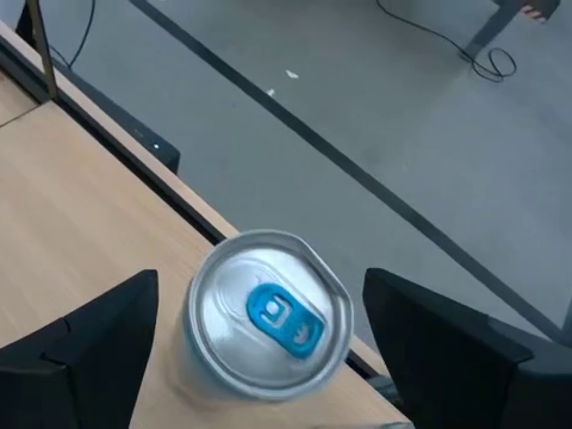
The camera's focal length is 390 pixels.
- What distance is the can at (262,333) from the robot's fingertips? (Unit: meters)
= 0.019
